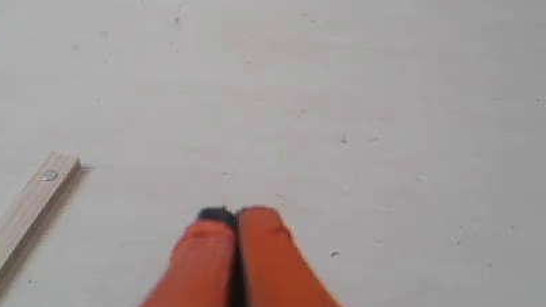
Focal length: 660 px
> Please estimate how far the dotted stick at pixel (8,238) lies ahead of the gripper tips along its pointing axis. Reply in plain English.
Looking down the gripper's axis, the fingertips are behind the dotted stick at pixel (8,238) by 19.2 centimetres.
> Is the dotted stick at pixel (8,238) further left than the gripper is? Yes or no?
Yes.
